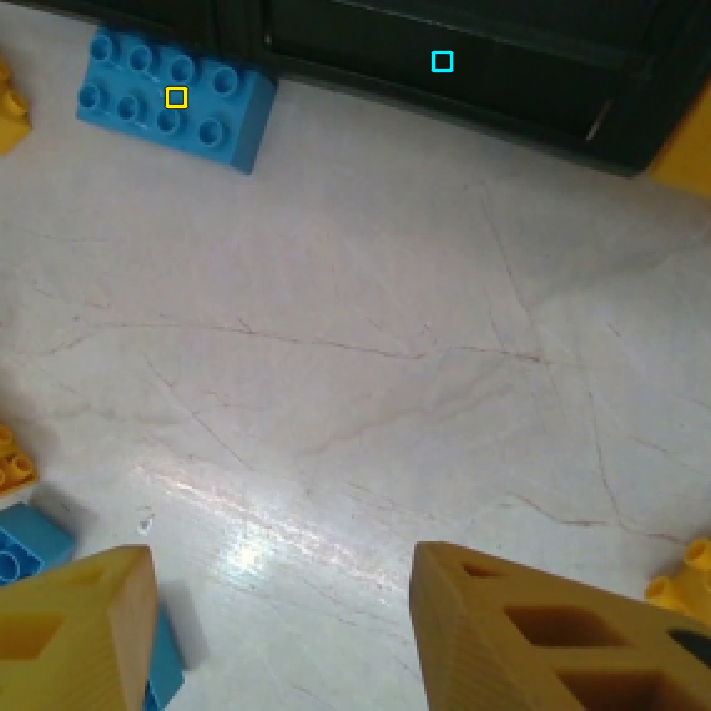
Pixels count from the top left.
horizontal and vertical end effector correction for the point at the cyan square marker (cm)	4.1 to the right; 7.5 up
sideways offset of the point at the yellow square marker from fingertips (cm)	3.4 to the left
